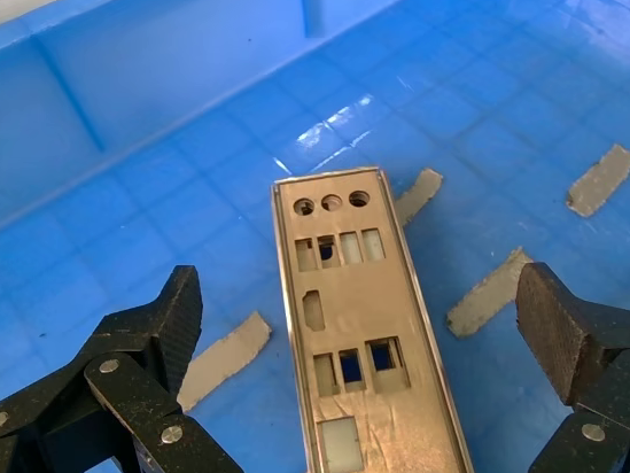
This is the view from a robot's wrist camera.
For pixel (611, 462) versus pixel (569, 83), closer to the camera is pixel (611, 462).
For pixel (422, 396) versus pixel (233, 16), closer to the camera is pixel (422, 396).
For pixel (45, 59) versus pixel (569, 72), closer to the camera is pixel (45, 59).
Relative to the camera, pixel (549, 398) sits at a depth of 172 mm.
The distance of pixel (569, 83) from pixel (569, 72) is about 8 mm.
